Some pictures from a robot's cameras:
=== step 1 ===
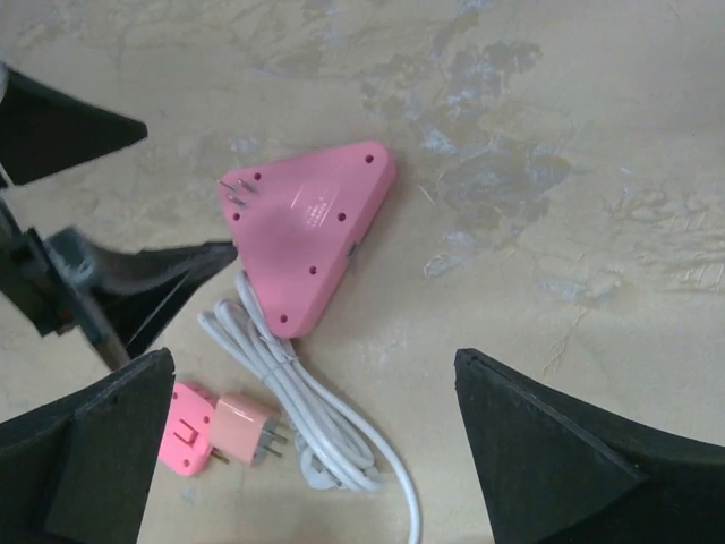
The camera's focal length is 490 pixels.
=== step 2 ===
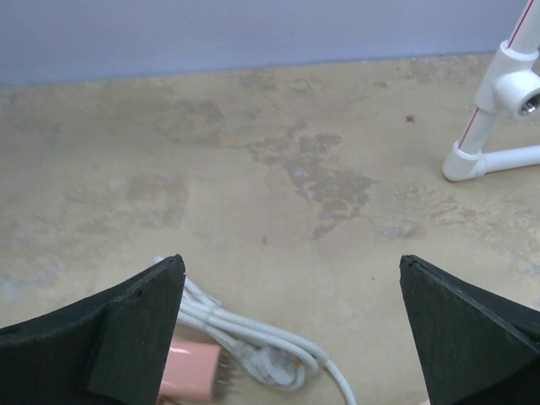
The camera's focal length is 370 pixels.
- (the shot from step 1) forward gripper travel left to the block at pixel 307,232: 18.1 cm
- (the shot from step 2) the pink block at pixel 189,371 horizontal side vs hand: left
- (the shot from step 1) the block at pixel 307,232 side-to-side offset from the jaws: left by 0.7 cm
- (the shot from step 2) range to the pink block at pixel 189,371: 29.0 cm
